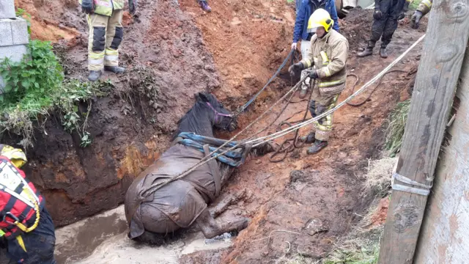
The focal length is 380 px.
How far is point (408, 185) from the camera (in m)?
1.792
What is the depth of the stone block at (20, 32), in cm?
468.8
